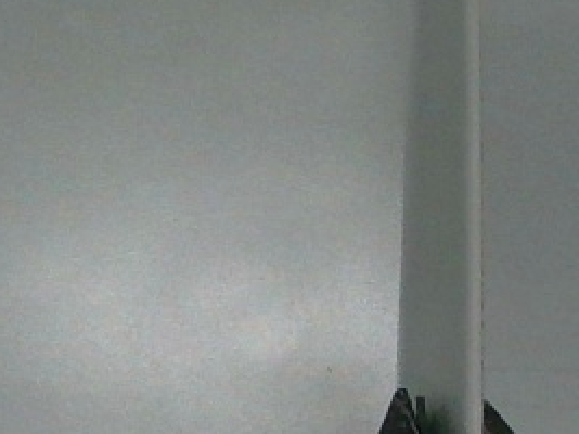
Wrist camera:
[request] From where this photo was taken, how far away is the spot at column 374, row 259? Report lengths in cm. Leave out the unit.
[reply] 11.0
[request] From where this photo was taken, how far away is the spot at column 391, row 35? Report lengths in cm. Leave out the unit.
[reply] 12.7
[request] If you measured straight from the spot at column 391, row 35 to the spot at column 113, row 55 with a ruler, what would you get? Report lengths in cm. Leave out the unit.
[reply] 4.1
[request] the depth at the spot at column 319, row 172? Report lengths in cm. Leave out the unit.
[reply] 11.8
[request] Depth estimate for the spot at column 276, row 66, please. Report lengths in cm. Leave out the unit.
[reply] 12.6
[request] Can you tell how far the spot at column 367, row 139 is from the camera? Report lengths in cm. Leave out the unit.
[reply] 11.9
[request] distance between the spot at column 83, row 77 and the spot at column 319, row 172? Report lengths in cm. Leave out the unit.
[reply] 4.0
[request] Camera-to-spot at column 113, row 55 range? Report lengths in cm. Leave out the unit.
[reply] 13.2
